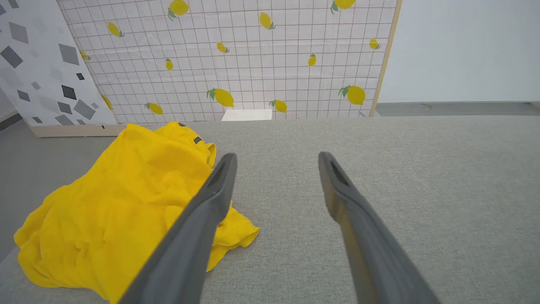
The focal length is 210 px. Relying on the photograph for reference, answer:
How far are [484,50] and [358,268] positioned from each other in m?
1.448

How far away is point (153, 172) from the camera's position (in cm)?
24.3

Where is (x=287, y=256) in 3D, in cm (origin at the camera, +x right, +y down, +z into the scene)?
(1.8, 11.2, 20.3)

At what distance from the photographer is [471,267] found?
18.4cm

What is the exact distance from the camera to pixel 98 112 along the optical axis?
1.002 meters

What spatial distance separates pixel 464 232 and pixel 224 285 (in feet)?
0.835

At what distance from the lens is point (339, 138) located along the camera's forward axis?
363mm

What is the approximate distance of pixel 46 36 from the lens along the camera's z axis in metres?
0.782

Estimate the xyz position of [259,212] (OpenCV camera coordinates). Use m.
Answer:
(-0.012, 0.081, 0.244)

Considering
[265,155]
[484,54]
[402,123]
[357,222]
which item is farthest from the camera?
[484,54]

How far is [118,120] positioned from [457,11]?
5.495 ft

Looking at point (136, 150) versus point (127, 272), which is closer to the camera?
point (127, 272)

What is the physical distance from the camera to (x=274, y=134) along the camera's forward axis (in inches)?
15.42

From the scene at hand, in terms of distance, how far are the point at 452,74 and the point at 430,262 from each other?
124.6 cm

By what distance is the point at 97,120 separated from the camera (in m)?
1.035

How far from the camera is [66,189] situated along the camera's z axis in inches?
9.81

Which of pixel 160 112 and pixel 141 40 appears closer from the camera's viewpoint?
pixel 141 40

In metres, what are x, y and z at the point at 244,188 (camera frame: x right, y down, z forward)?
(-0.034, 0.059, 0.276)

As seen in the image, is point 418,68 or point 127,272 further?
point 418,68

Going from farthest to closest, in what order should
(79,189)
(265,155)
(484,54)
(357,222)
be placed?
(484,54)
(265,155)
(79,189)
(357,222)

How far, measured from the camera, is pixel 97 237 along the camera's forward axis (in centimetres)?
20.2

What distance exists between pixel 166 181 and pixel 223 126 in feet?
0.663

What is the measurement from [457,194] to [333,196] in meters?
0.270
